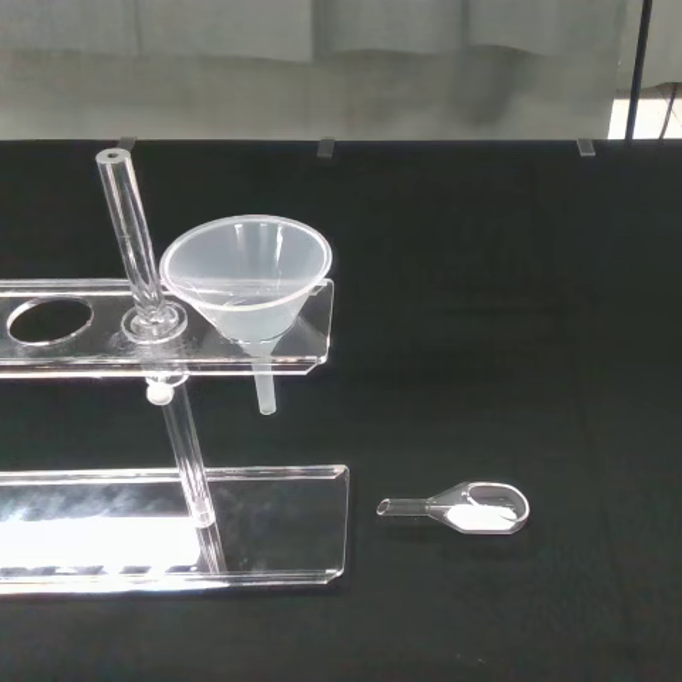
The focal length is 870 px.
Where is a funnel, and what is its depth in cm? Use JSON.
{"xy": [249, 270], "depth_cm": 50.5}
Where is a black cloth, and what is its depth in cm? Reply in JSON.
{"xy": [634, 334], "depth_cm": 78.0}
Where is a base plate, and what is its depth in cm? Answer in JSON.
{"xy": [112, 529], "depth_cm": 60.2}
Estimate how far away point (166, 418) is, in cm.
53.1
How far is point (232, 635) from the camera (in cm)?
54.3
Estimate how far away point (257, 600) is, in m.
0.563
